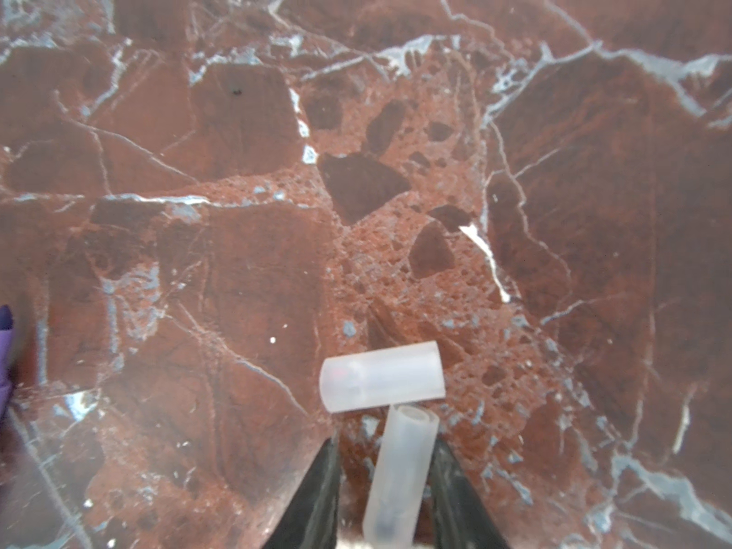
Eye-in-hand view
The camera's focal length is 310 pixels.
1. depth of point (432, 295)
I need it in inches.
4.0 inches
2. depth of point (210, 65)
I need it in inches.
4.8 inches
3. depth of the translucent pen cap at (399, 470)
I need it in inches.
3.6 inches
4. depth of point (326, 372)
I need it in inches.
3.9 inches
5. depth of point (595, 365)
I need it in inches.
3.6 inches
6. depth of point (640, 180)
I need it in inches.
3.7 inches
